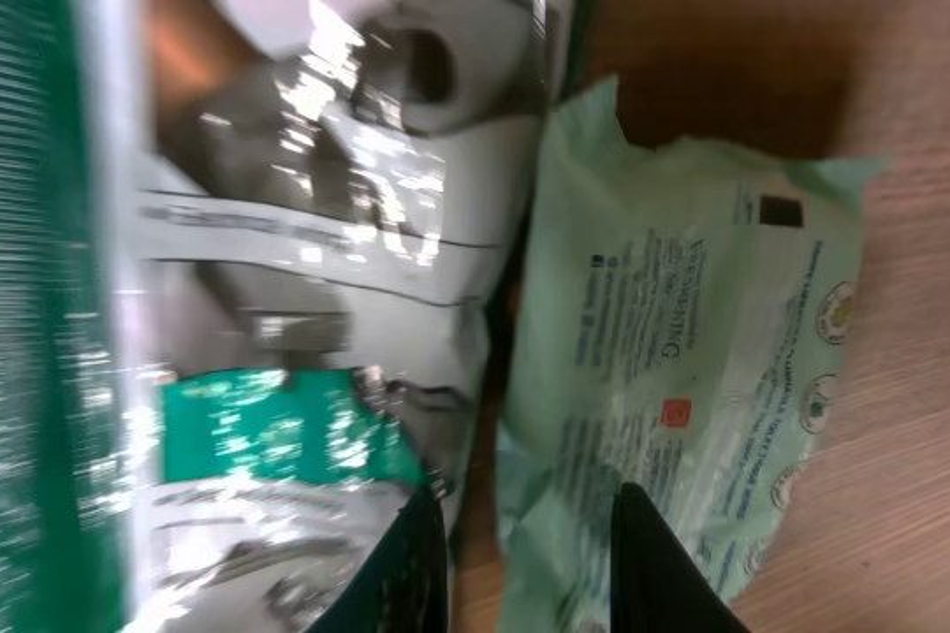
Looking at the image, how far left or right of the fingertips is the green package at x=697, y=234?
right by 2.5 centimetres
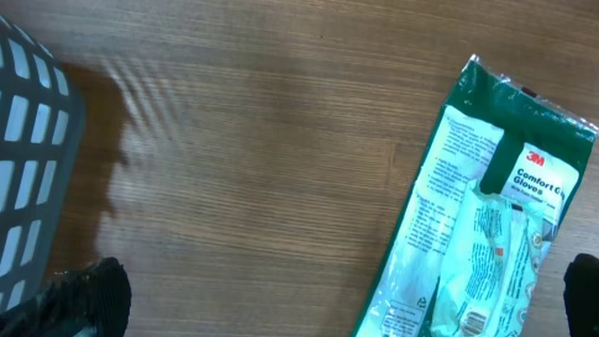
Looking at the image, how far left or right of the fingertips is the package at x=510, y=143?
right by 12.6 centimetres
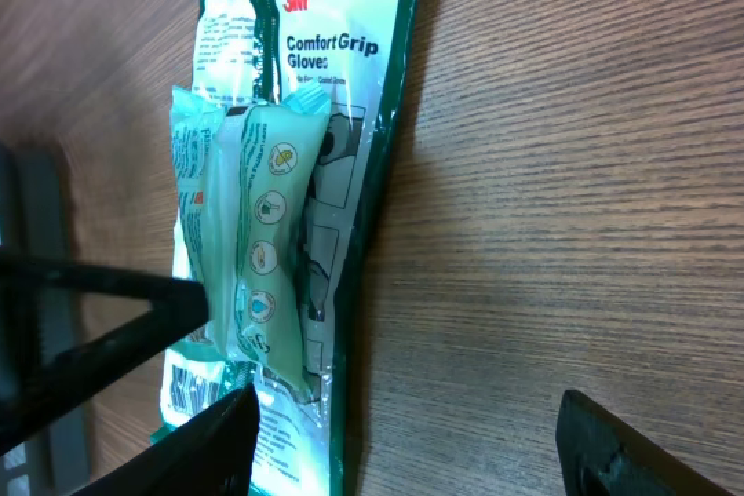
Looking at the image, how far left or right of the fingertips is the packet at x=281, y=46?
left by 5.4 centimetres
